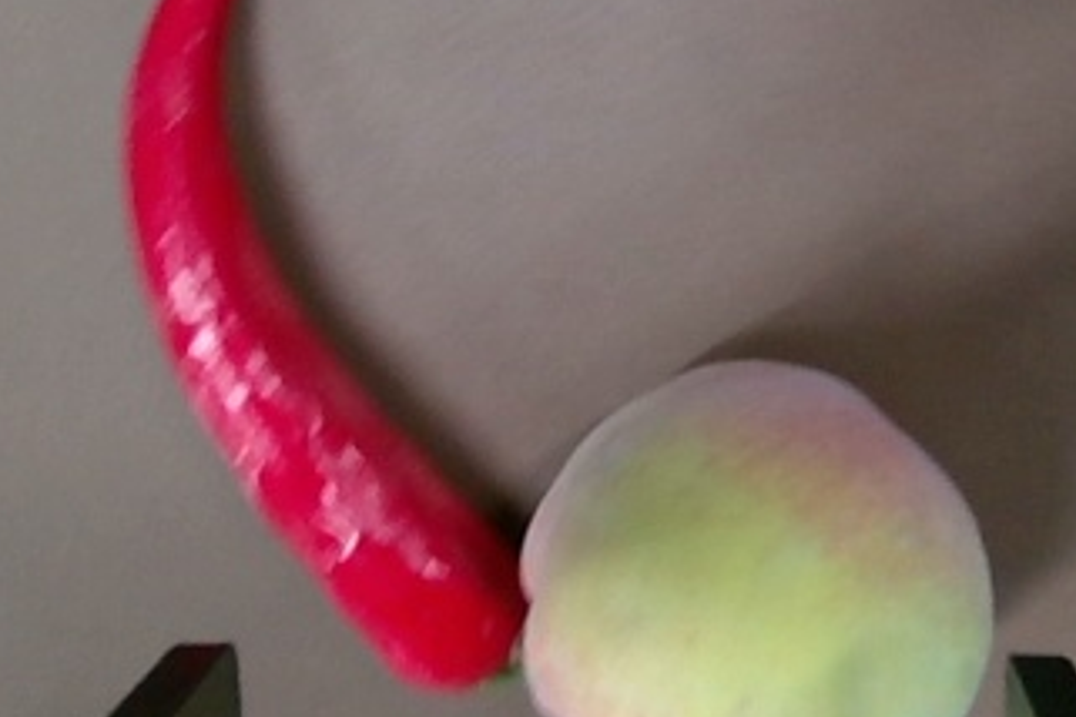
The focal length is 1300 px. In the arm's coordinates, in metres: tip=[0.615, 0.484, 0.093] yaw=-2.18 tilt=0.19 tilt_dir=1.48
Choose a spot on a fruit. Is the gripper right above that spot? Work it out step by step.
Fruit: at (759, 634)
Spot straight below the gripper: (668, 589)
Offset right in the picture ≈ 0.013 m
Offset up in the picture ≈ -0.005 m
Picture right, in the arm's axes = (cos(yaw), sin(yaw)) = (cos(-2.18), sin(-2.18)) = (-0.572, -0.820)
Picture up, in the arm's axes = (-sin(yaw), cos(yaw)) = (0.820, -0.572)
Move = offset right · picture right + offset up · picture up = 0.013 · (-0.572, -0.820) + (-0.005) · (0.820, -0.572) = (-0.012, -0.008) m
New position = tip + move = (0.615, 0.484) + (-0.012, -0.008) = (0.603, 0.476) m
Length of the move = √((-0.012)² + (-0.008)²) = 0.014 m
Lined up (within 0.02 m)? 0.014 < 0.02, so yes
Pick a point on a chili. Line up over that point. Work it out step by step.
Chili: at (343, 484)
Spot straight below the gripper: (668, 589)
Offset right in the picture ≈ -0.071 m
Offset up in the picture ≈ -0.008 m, after correcting for the viewing angle (in raw pixels, the point is above the landing spot)
Picture right, in the arm's axes = (cos(yaw), sin(yaw)) = (cos(-2.18), sin(-2.18)) = (-0.572, -0.820)
Picture up, in the arm's axes = (-sin(yaw), cos(yaw)) = (0.820, -0.572)
Move = offset right · picture right + offset up · picture up = -0.071 · (-0.572, -0.820) + (-0.008) · (0.820, -0.572) = (0.034, 0.063) m
New position = tip + move = (0.615, 0.484) + (0.034, 0.063) = (0.649, 0.547) m
Length of the move = √(0.034² + 0.063²) = 0.072 m
Lined up to begin with (within 0.02 m)? 0.072 ≥ 0.02, so no
